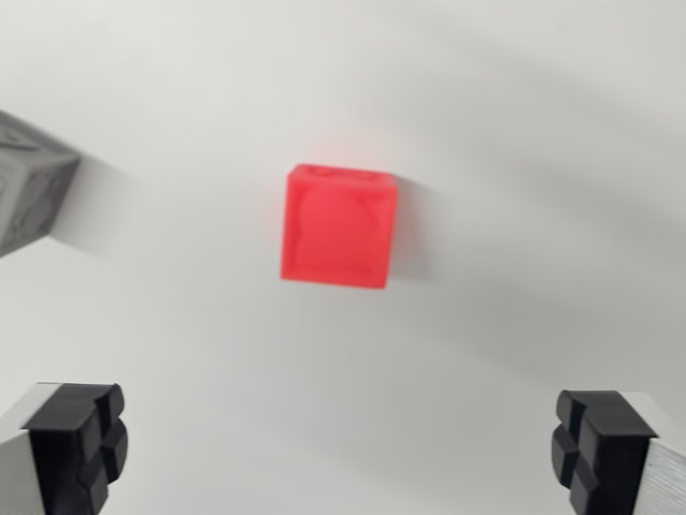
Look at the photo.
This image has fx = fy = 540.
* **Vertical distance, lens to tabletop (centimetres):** 31.1
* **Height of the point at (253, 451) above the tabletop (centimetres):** 0.0
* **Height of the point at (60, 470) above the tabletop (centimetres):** 22.9
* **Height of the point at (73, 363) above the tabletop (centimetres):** 0.0
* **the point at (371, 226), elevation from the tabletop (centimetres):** 4.9
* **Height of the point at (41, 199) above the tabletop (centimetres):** 2.5
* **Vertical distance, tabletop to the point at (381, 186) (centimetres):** 4.7
